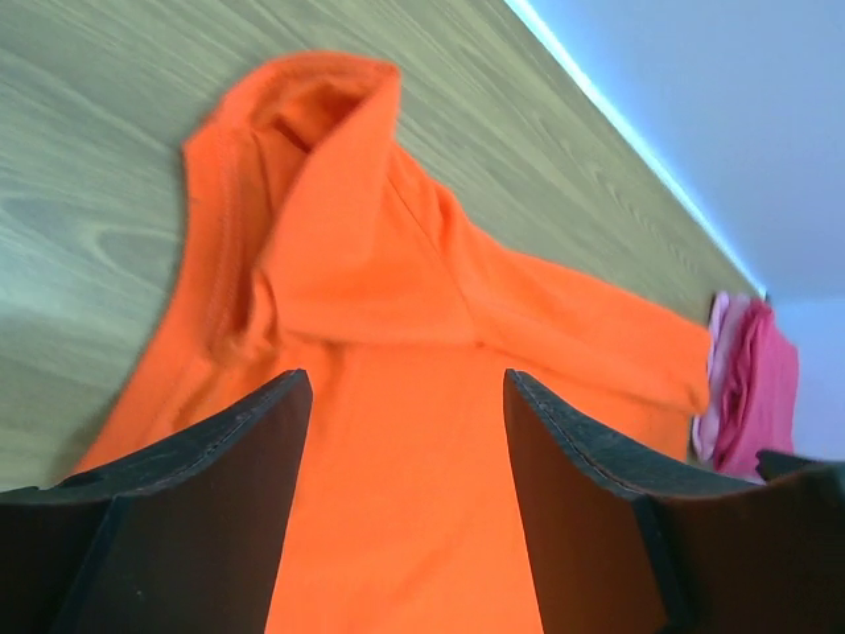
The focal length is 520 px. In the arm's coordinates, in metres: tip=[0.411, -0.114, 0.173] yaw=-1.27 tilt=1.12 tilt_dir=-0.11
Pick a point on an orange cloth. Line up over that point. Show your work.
Orange cloth: pixel (336, 264)
Spot straight below the gripper: (228, 375)
Error right in the image ≈ 0.048 m
Error up in the image ≈ 0.060 m
Image right, in the arm's axes = (cos(yaw), sin(yaw)) = (cos(-1.27), sin(-1.27)) = (0.296, -0.955)
Image up, in the arm's axes = (-sin(yaw), cos(yaw)) = (0.955, 0.296)
Move = error right × image right + error up × image up = 0.048 × (0.296, -0.955) + 0.060 × (0.955, 0.296) = (0.072, -0.028) m
New position = tip + move = (0.411, -0.114) + (0.072, -0.028) = (0.483, -0.142) m
Length of the move = √(0.072² + (-0.028)²) = 0.077 m
Lined up before moving (within 0.02 m)? 0.077 ≥ 0.02, so no
